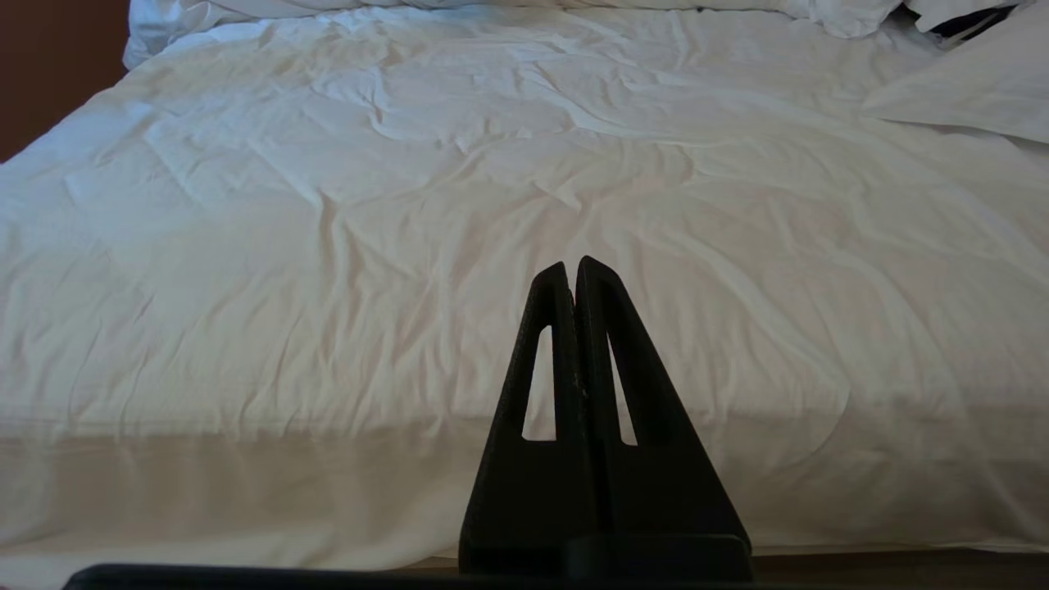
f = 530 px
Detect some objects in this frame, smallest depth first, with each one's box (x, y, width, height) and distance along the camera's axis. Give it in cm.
1. white comforter: [0, 7, 1049, 578]; 52.1 cm
2. white pillow: [862, 0, 187, 143]; 65.1 cm

